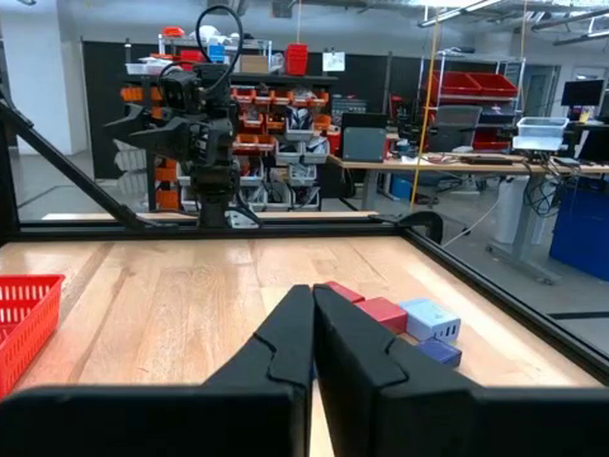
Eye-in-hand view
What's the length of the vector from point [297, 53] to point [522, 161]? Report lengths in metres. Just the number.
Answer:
1.54
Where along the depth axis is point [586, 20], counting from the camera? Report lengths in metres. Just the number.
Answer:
4.96
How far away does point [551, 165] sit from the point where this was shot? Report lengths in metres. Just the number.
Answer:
2.60
